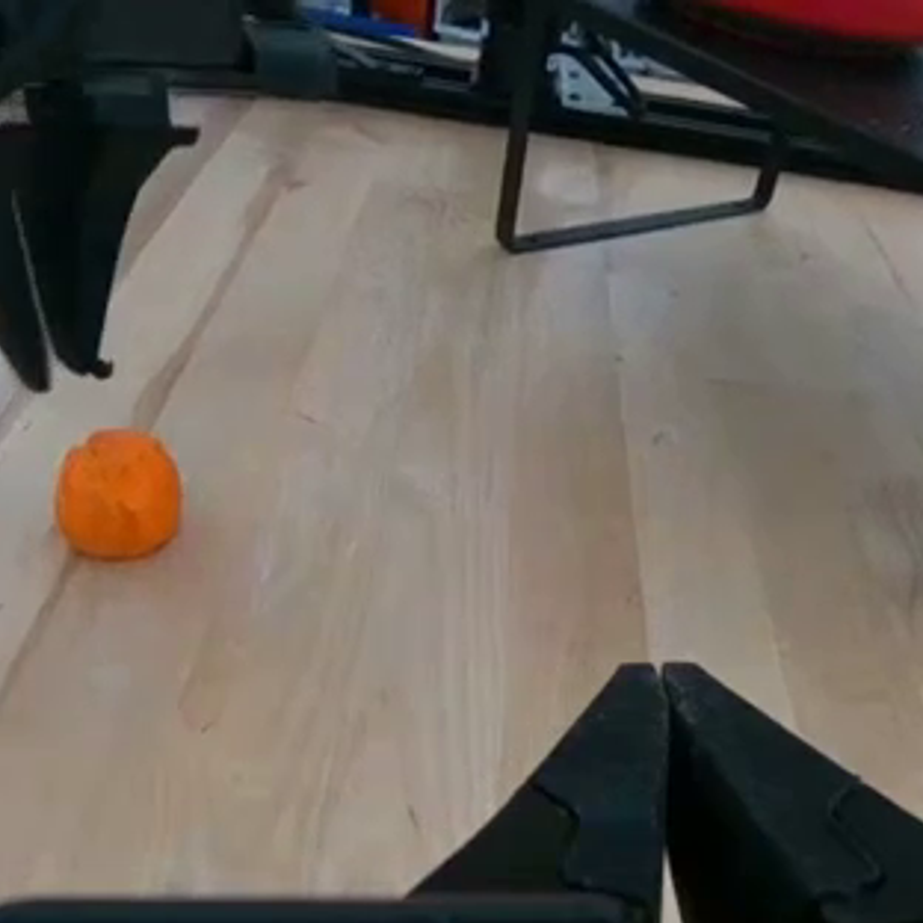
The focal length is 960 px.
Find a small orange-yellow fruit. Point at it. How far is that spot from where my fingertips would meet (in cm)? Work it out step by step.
Where the fingertips would meet: pixel (652, 702), depth: about 10.9 cm
Small orange-yellow fruit: pixel (119, 486), depth: about 29.8 cm
Ahead = object depth - fingertip depth = 29.8 - 10.9 = 18.9 cm
Right of the fingertips: about -14.8 cm
Down from the fingertips: about -3.5 cm
Straight-line distance = sqrt(ahead^2 + right^2 + down^2) = sqrt(18.9^2 + (-14.8)^2 + (-3.5)^2) = 24.3 cm
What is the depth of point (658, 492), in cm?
38.3
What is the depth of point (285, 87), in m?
0.281
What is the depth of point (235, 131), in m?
0.597
